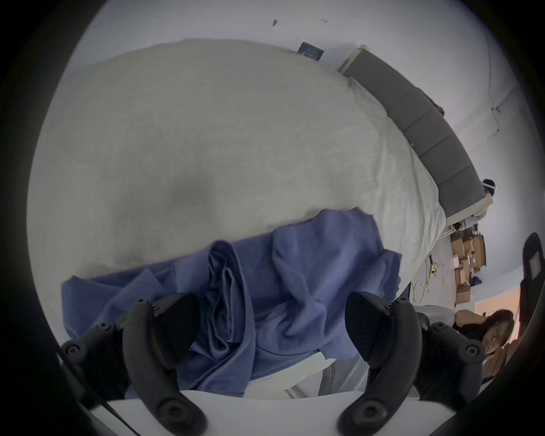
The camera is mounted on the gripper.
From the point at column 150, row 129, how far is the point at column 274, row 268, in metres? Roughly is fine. 0.24
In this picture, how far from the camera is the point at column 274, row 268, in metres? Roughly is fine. 0.15
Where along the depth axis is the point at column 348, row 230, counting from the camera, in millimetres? 187
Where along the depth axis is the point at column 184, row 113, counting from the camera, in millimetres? 188
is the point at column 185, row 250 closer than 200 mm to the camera yes
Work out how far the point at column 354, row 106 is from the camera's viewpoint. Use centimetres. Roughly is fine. 46
